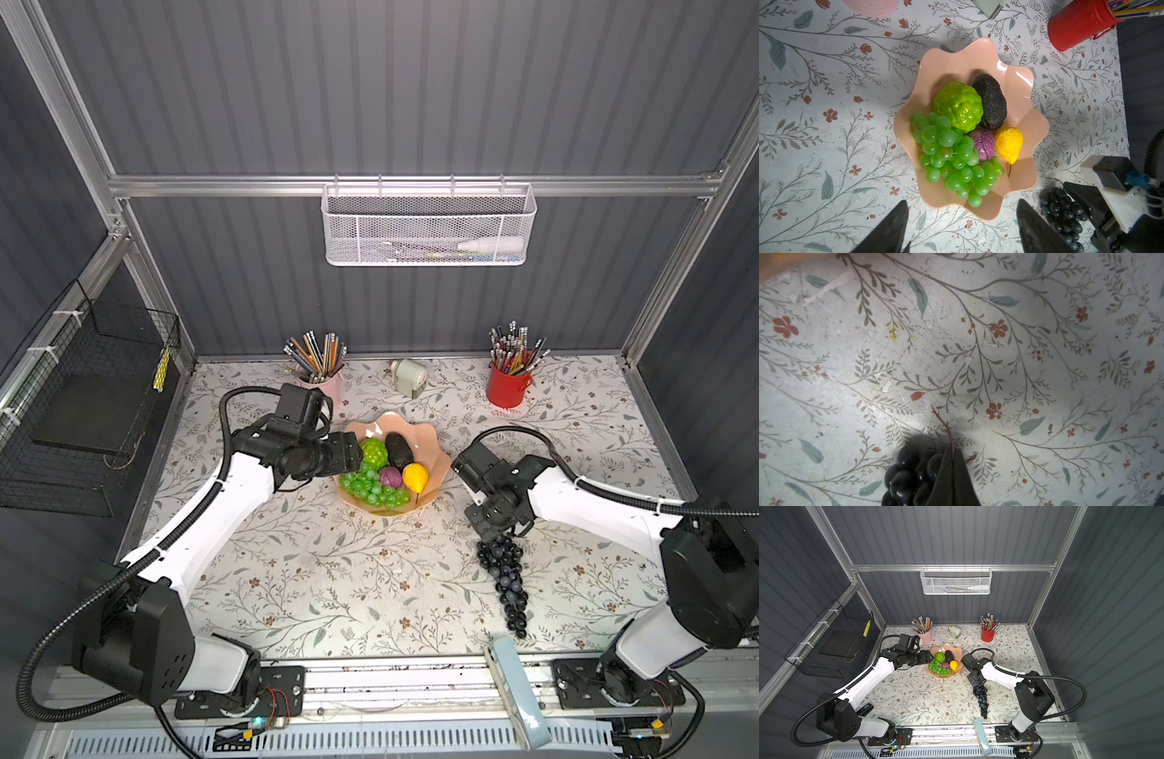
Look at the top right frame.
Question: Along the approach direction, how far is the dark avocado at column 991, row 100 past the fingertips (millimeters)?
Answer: 157 mm

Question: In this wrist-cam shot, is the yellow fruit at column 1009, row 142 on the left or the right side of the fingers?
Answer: right

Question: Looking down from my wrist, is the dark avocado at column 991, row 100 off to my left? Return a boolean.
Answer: false

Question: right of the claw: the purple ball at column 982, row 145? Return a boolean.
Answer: true

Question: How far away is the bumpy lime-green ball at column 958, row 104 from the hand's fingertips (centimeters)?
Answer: 12.0 cm

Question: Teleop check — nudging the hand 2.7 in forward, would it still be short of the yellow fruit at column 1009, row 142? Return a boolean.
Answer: true

